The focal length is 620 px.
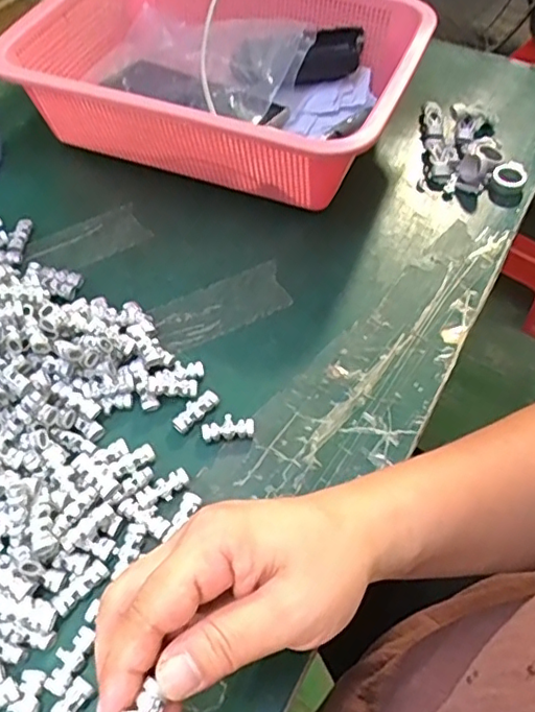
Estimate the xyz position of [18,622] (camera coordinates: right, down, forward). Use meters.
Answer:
(-0.117, 0.126, 0.288)

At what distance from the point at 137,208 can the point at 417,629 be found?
35.7 centimetres

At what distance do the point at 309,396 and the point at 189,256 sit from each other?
14.6 centimetres

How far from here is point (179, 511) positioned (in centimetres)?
32.8

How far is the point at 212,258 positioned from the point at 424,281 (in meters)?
0.15

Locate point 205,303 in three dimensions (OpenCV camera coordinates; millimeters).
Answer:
(-43, -36, 424)

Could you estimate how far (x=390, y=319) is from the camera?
1.354ft

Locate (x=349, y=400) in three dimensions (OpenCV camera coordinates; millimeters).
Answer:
(50, 27, 377)

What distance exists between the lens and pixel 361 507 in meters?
0.25

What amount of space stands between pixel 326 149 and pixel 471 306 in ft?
0.47

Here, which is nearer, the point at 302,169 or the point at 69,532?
the point at 69,532

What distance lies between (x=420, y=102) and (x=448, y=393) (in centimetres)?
79.4

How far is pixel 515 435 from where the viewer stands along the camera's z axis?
1.019 feet

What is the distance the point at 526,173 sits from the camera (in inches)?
18.99

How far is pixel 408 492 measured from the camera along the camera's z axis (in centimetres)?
26.7

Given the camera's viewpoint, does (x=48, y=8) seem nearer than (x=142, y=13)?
Yes

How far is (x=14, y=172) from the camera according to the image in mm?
505

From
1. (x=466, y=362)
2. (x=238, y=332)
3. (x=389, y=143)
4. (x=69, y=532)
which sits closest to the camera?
(x=69, y=532)

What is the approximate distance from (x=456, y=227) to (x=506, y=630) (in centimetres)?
30.9

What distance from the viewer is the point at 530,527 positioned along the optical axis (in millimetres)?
293

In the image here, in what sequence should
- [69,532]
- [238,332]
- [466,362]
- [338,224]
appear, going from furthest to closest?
[466,362] > [338,224] > [238,332] > [69,532]

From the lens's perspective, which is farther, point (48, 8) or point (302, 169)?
point (48, 8)

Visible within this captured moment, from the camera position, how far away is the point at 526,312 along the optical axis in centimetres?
131.8
